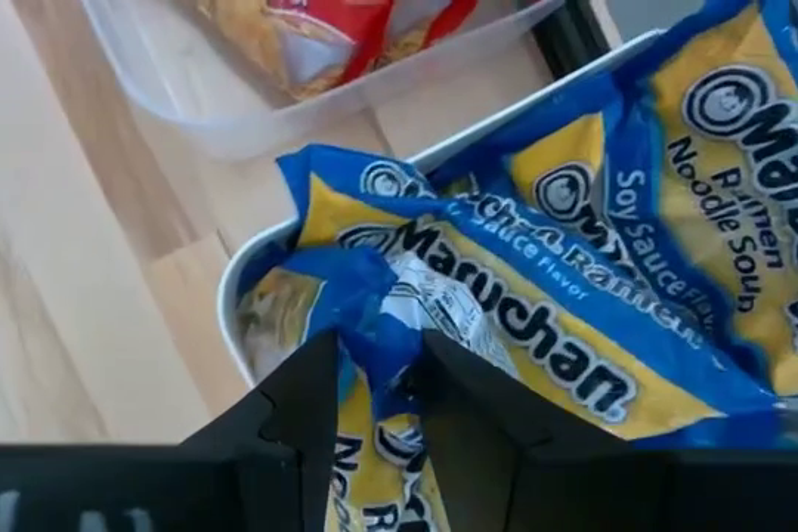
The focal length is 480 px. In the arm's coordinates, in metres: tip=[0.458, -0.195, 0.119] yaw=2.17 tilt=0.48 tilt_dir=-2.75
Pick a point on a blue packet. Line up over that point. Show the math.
Blue packet: pixel (506, 316)
Spot straight below the gripper: (375, 350)
Gap right in the image: about 0.039 m
Gap up in the image: about 0.008 m
Image right, in the arm's axes = (cos(yaw), sin(yaw)) = (cos(2.17), sin(2.17)) = (-0.564, 0.826)
Image up, in the arm's axes = (-sin(yaw), cos(yaw)) = (-0.826, -0.564)
Move = gap right * image right + gap up * image up = 0.039 * (-0.564, 0.826) + 0.008 * (-0.826, -0.564) = (-0.029, 0.028) m
Goal = tip + move = (0.458, -0.195) + (-0.029, 0.028) = (0.429, -0.167) m
Distance to move = sqrt((-0.029)^2 + 0.028^2) = 0.040 m
Lined up to begin with (within 0.02 m)? 0.040 >= 0.02, so no
